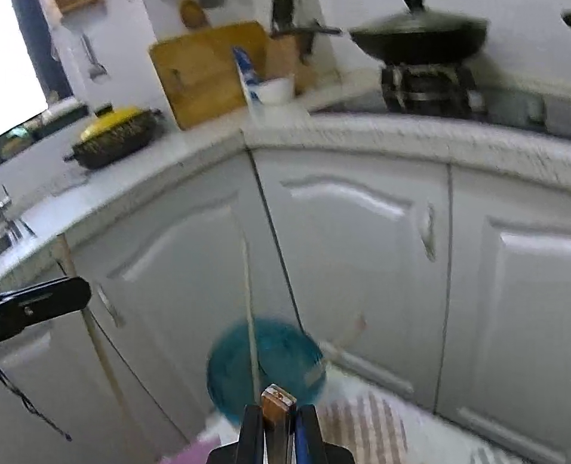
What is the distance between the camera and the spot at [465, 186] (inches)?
Around 20.2 inches.
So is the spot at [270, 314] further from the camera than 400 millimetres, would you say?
Yep.
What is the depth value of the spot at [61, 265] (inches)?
Around 22.0 inches.
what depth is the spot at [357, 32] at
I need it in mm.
Around 724 millimetres.
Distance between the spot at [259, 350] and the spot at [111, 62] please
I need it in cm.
Around 108.8 centimetres.
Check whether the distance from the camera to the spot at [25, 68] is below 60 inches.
Yep.
